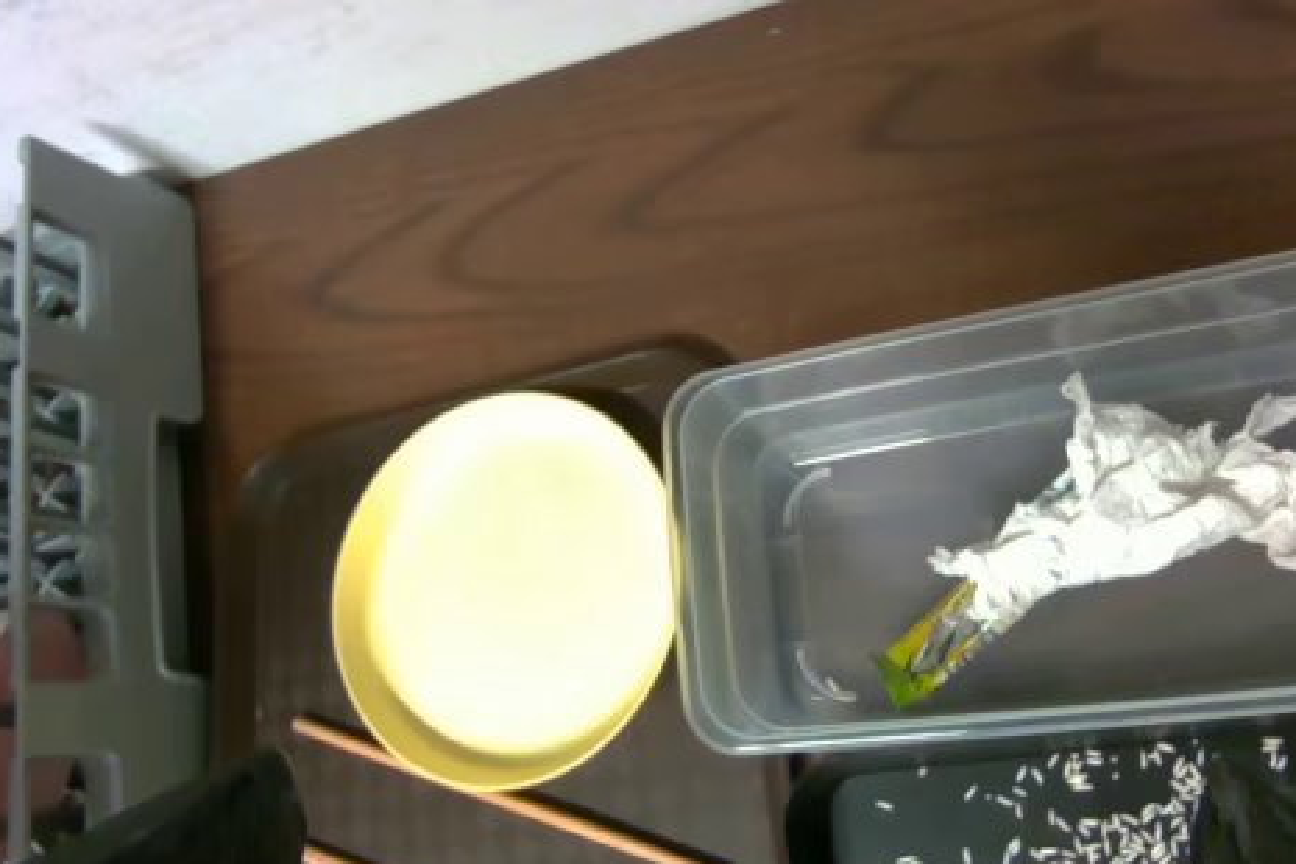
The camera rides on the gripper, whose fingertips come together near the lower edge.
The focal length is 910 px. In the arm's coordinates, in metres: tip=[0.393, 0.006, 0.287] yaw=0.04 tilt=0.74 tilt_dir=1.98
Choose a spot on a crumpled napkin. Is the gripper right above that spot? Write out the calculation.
Crumpled napkin: at (1163, 503)
Where the gripper would land: (961, 758)
Offset right in the image: about 0.077 m
Offset up in the image: about 0.088 m
Image right, in the arm's axes = (cos(yaw), sin(yaw)) = (cos(0.04), sin(0.04)) = (0.999, 0.040)
Image up, in the arm's axes = (-sin(yaw), cos(yaw)) = (-0.040, 0.999)
Move = offset right * image right + offset up * image up = 0.077 * (0.999, 0.040) + 0.088 * (-0.040, 0.999) = (0.073, 0.091) m
New position = tip + move = (0.393, 0.006) + (0.073, 0.091) = (0.466, 0.097) m
Distance to move = sqrt(0.073^2 + 0.091^2) = 0.117 m
Lined up (within 0.02 m)? 0.117 >= 0.02, so no
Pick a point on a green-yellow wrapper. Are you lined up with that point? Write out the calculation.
Green-yellow wrapper: at (935, 648)
Where the gripper would land: (961, 758)
Offset right in the image: about -0.004 m
Offset up in the image: about 0.040 m
Image right, in the arm's axes = (cos(yaw), sin(yaw)) = (cos(0.04), sin(0.04)) = (0.999, 0.040)
Image up, in the arm's axes = (-sin(yaw), cos(yaw)) = (-0.040, 0.999)
Move = offset right * image right + offset up * image up = -0.004 * (0.999, 0.040) + 0.040 * (-0.040, 0.999) = (-0.006, 0.040) m
New position = tip + move = (0.393, 0.006) + (-0.006, 0.040) = (0.387, 0.046) m
Distance to move = sqrt((-0.006)^2 + 0.040^2) = 0.040 m
Lined up (within 0.02 m)? 0.040 >= 0.02, so no
